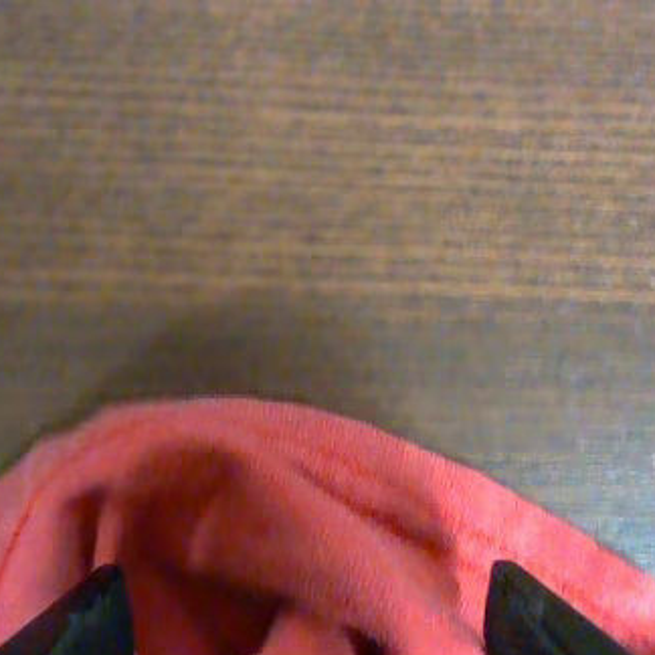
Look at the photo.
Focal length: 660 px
**I want to touch the fabric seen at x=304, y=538. How should I move, in my own frame?**
left: 0.1 cm, up: 0.3 cm, forward: 1.0 cm

